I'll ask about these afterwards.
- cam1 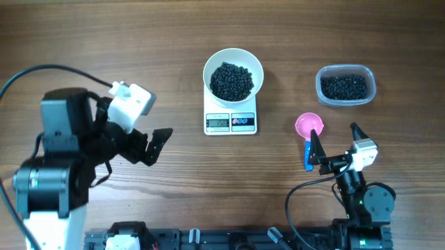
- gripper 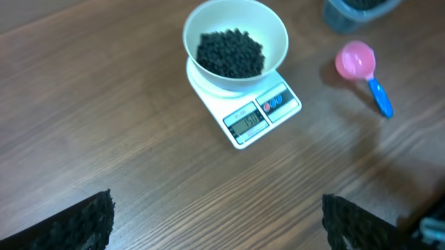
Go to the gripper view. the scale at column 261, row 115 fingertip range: 12.6 in
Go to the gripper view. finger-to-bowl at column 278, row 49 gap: 13.5 in
